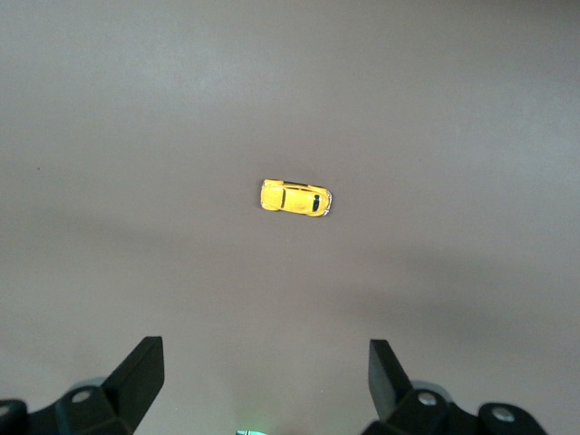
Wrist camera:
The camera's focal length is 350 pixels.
Query: Relative to the camera, is the spot at pixel (352, 364) farther off than the car located at (296, 198)?
Result: yes
Query: Find the distance between the spot at pixel (397, 180) and the camera.
Result: about 0.54 m
Query: Tell which is farther away: the spot at pixel (159, 55) or the spot at pixel (351, 379).
Result: the spot at pixel (351, 379)
Query: How far is the car located at (296, 198) from the spot at pixel (352, 364)?
Result: about 0.32 m
Query: At what distance from the camera does the spot at pixel (462, 305) appear?
Result: about 0.58 m
Query: I'm wondering how far the spot at pixel (462, 305) is from the spot at pixel (153, 26).
Result: about 0.65 m
Query: Give me the range from the camera to the spot at pixel (153, 26).
Result: about 0.52 m
Query: What is the true 3D distance from the spot at pixel (397, 180) to the spot at pixel (159, 55)?
Result: about 0.41 m
